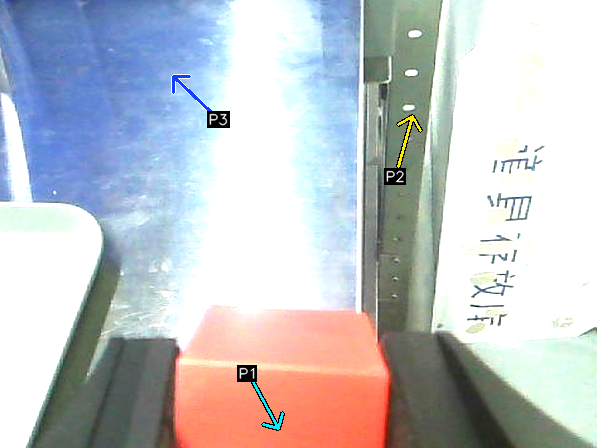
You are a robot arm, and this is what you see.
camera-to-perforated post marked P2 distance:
72.9 centimetres
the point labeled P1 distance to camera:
9.7 centimetres
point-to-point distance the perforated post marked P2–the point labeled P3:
37.9 centimetres
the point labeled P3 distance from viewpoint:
41.9 centimetres
